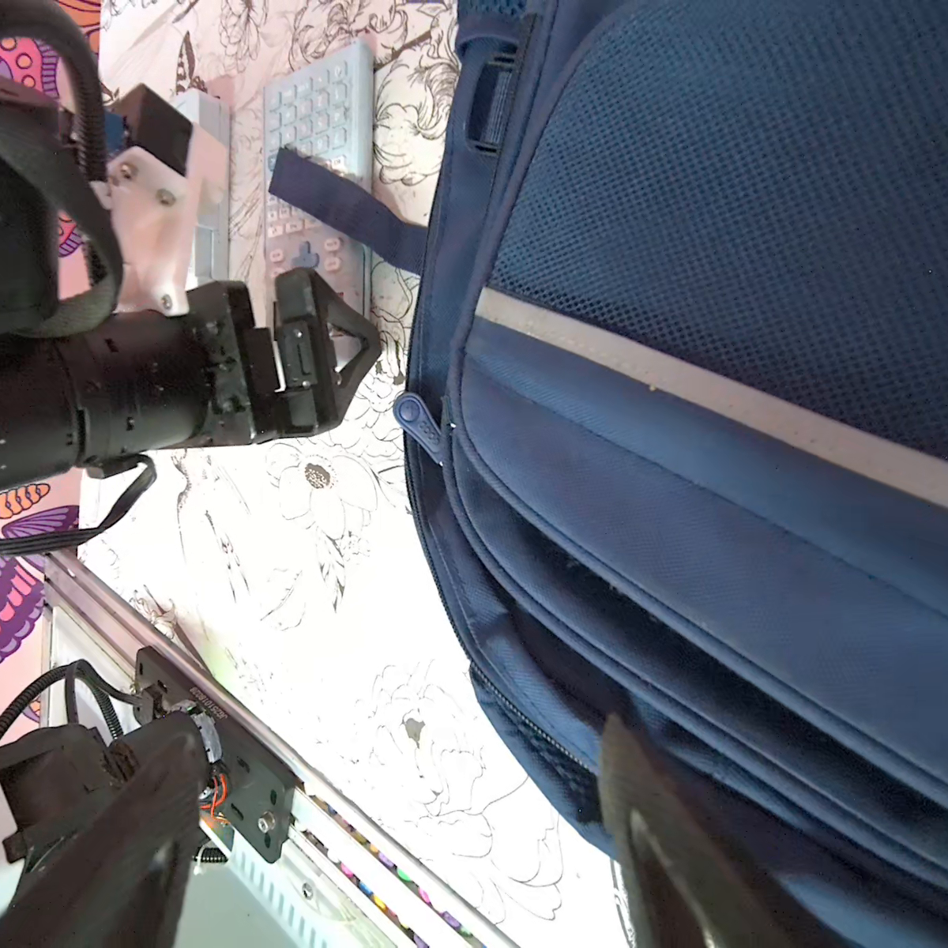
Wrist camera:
**Question:** What planar move lines the claw up with the strap at (326, 195), no forward motion? Measure in inches.
**Answer:** 1.7 left, 3.2 up

**Question:** How far does the hand need to go straight ahead to be even with the strap at (326, 195)? Measure in inches. Number only.
**Answer:** 10.1

